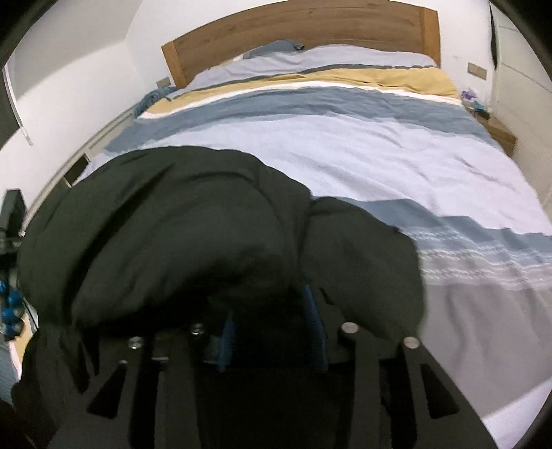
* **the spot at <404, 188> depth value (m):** 0.25
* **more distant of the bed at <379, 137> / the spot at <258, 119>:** spot at <258, 119>
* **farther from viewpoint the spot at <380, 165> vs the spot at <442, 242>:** spot at <380, 165>
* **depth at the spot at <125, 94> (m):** 1.13
